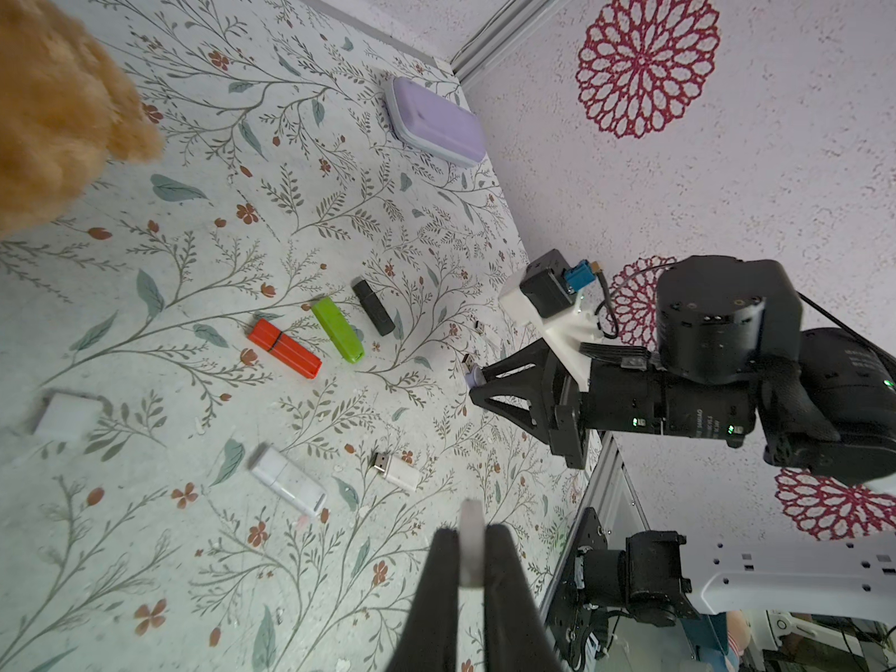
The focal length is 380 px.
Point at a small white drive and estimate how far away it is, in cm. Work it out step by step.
Pixel: (277, 472)
Edges: (258, 457), (322, 507)
Size in the image = sqrt((322 - 258)^2 + (507 - 457)^2) = 81 px
Actual size ≈ 5.4 cm
Distance = focal length * actual size / size in the image = 380 * 5.4 / 81 = 25.3 cm
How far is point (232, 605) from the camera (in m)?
0.217
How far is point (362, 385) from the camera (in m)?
0.326
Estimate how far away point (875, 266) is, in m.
0.543
